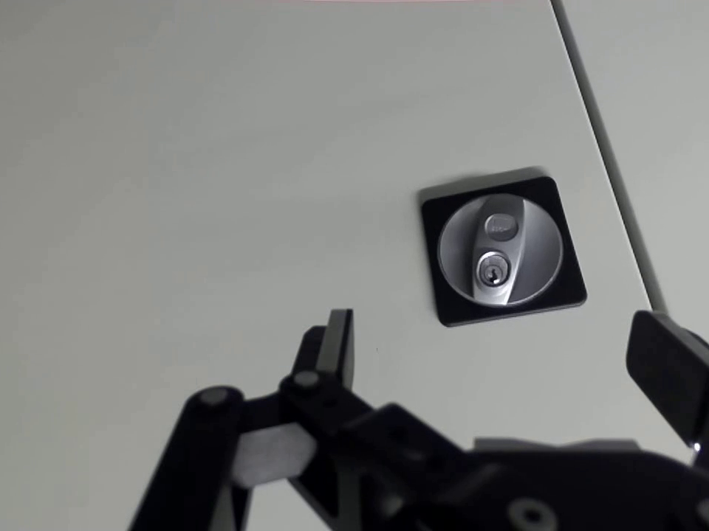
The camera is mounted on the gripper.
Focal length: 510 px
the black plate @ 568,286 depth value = 288 mm.
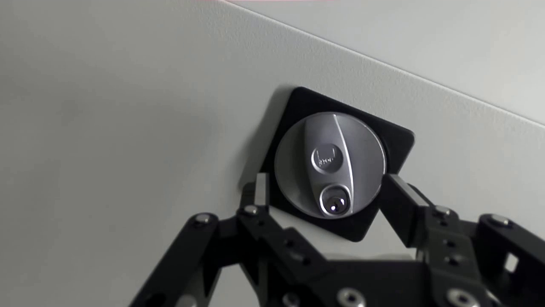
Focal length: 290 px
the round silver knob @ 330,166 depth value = 211 mm.
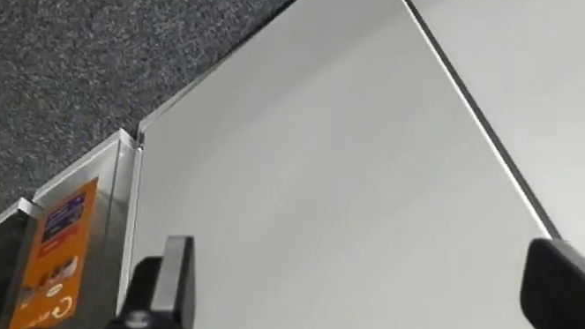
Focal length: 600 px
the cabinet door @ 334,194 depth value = 828 mm.
